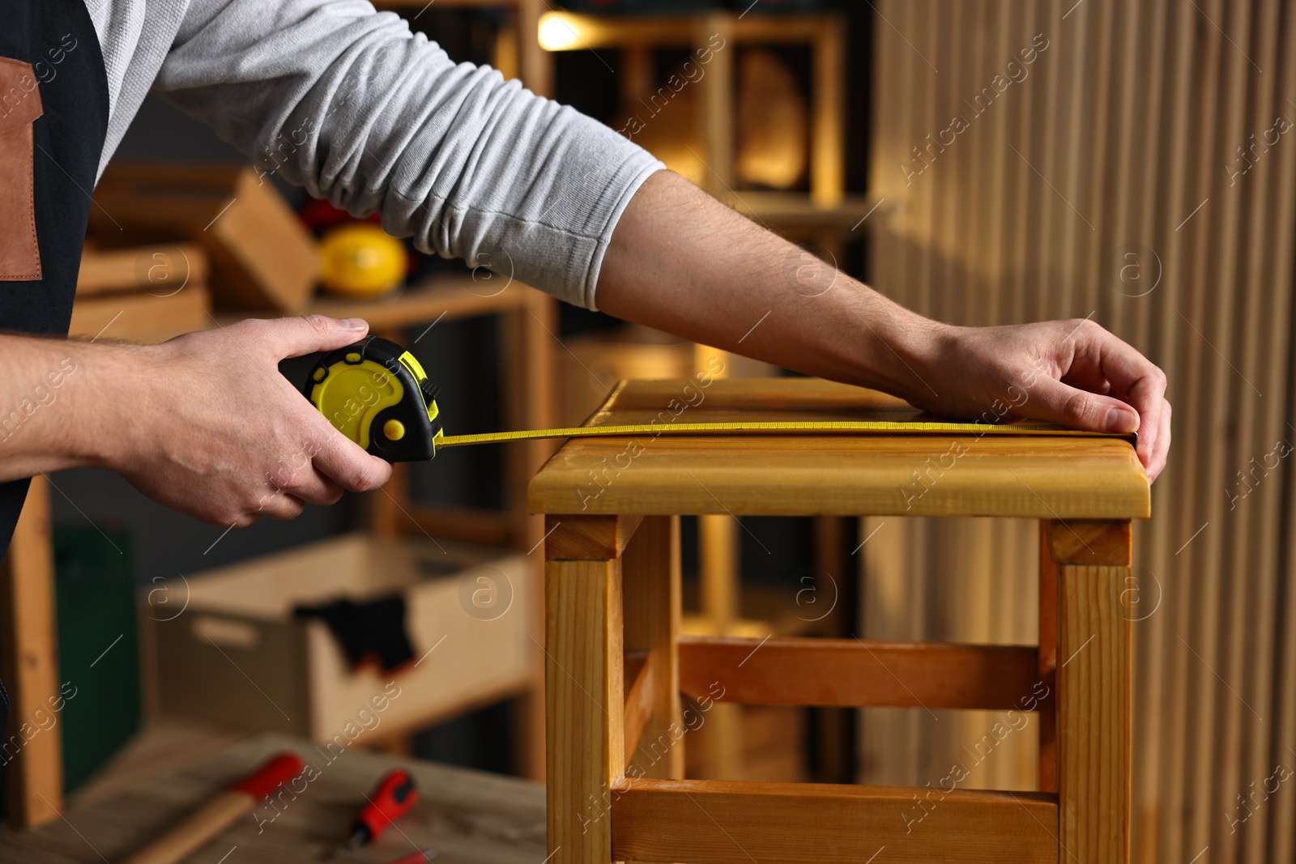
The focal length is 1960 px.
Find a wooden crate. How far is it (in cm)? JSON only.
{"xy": [311, 666], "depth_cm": 186.3}
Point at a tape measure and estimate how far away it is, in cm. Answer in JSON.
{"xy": [414, 414], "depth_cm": 104.4}
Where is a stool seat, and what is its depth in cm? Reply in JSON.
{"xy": [826, 461], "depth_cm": 98.5}
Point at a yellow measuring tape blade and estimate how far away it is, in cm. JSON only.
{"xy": [764, 425], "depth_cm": 105.9}
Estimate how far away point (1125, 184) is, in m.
1.863
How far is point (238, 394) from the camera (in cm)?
100.6
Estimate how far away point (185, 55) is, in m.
1.187
